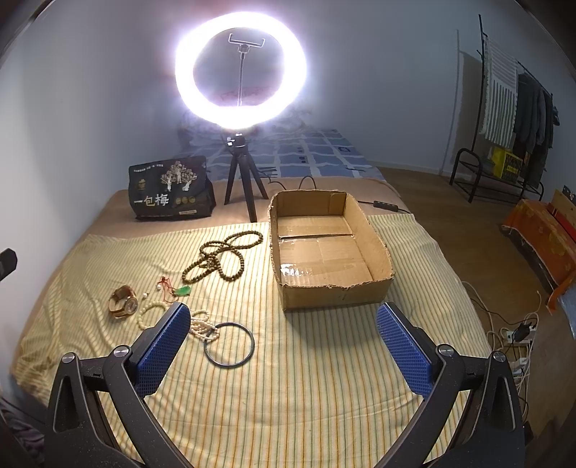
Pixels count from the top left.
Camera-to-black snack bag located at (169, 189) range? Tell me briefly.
About 48.7 cm.
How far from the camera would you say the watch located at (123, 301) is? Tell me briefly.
Looks like 31.4 cm.
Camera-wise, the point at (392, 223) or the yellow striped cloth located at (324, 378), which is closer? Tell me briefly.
The yellow striped cloth located at (324, 378) is nearer.
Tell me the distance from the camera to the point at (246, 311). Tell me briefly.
About 31.5 cm.
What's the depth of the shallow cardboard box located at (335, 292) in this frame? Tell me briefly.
27.4 cm from the camera.
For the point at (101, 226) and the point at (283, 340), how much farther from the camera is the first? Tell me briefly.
It's 22.5 cm farther away.
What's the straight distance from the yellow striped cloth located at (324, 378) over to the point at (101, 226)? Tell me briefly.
69.3 cm or so.
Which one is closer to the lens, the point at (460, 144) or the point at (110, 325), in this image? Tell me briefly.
That would be the point at (110, 325).
